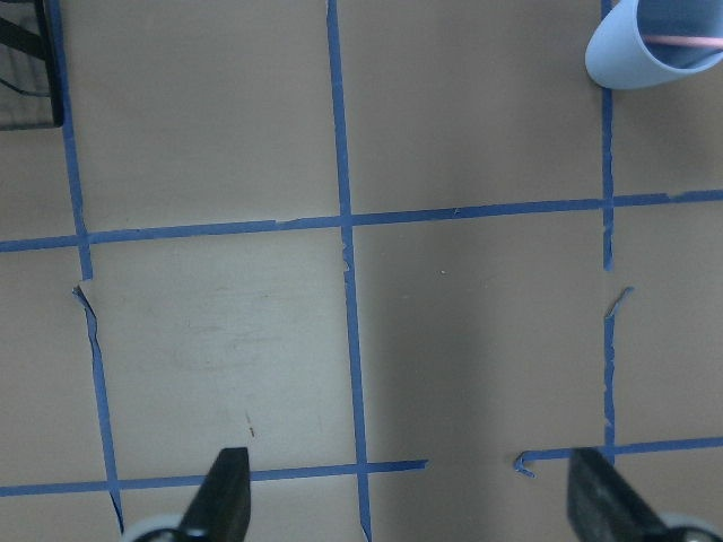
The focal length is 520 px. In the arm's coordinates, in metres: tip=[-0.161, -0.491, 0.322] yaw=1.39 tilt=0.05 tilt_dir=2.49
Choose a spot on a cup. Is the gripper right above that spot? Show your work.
Cup: at (621, 62)
Where the gripper would land: (373, 310)
Error right in the image ≈ 0.192 m
Error up in the image ≈ 0.196 m
Image right, in the arm's axes = (cos(yaw), sin(yaw)) = (cos(1.39), sin(1.39)) = (0.180, 0.984)
Image up, in the arm's axes = (-sin(yaw), cos(yaw)) = (-0.984, 0.180)
Move = error right × image right + error up × image up = 0.192 × (0.180, 0.984) + 0.196 × (-0.984, 0.180) = (-0.158, 0.224) m
Goal = tip + move = (-0.161, -0.491) + (-0.158, 0.224) = (-0.319, -0.267) m
Distance to move = √((-0.158)² + 0.224²) = 0.274 m
Lined up (within 0.02 m)? 0.274 ≥ 0.02, so no
